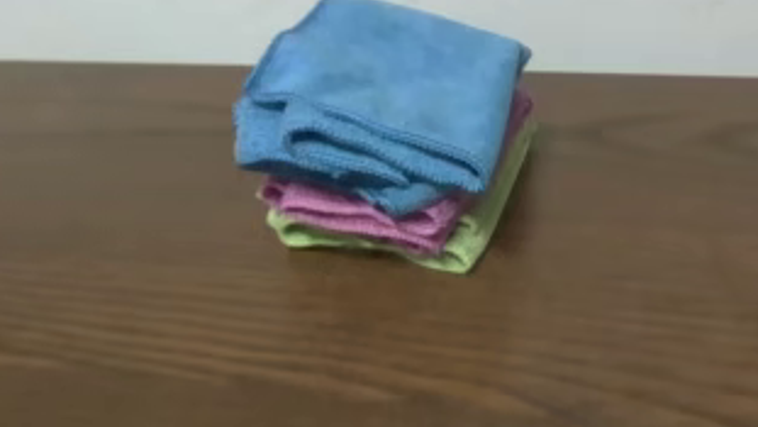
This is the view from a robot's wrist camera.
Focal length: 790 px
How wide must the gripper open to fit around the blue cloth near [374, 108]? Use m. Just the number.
0.127
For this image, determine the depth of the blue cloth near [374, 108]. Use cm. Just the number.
37.6
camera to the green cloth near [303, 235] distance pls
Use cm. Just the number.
42.6
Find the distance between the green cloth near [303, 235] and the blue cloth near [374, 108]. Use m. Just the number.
0.090
